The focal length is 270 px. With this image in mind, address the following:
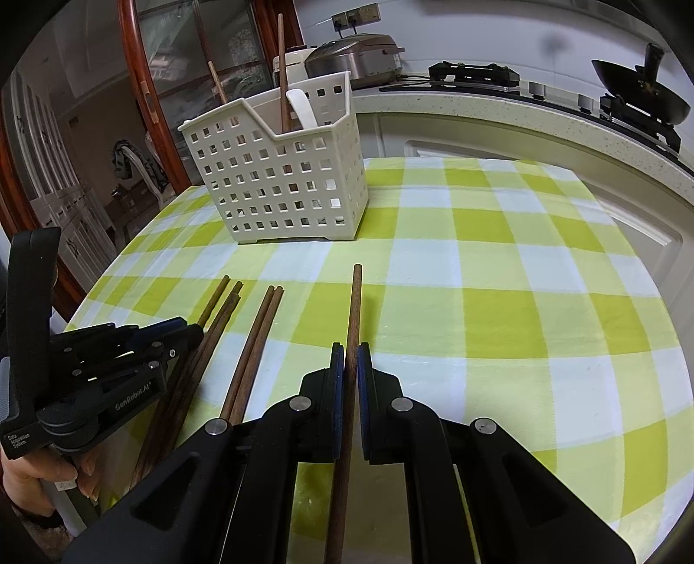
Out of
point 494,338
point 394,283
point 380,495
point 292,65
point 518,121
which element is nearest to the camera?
point 380,495

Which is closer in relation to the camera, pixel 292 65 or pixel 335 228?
pixel 335 228

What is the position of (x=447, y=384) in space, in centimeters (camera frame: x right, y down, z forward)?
(5.5, 5.5, 13.7)

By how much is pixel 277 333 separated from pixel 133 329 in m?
0.118

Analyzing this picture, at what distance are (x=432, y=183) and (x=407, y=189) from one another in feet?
0.122

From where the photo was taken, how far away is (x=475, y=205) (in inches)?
10.11

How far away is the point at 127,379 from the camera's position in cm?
9.4

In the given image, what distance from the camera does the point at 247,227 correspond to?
0.863 ft

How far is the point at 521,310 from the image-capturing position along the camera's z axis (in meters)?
0.158

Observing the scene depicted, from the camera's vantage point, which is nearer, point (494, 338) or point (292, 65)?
point (494, 338)

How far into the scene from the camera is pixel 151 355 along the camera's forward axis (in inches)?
4.95

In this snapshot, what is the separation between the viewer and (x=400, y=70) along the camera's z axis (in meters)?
0.728

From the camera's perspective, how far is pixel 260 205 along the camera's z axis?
23.5 cm

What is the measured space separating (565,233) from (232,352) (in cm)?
32.4

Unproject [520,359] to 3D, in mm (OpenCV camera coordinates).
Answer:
(105, 44, 135)

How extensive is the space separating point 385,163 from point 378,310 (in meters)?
0.281

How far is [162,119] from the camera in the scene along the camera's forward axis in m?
0.760
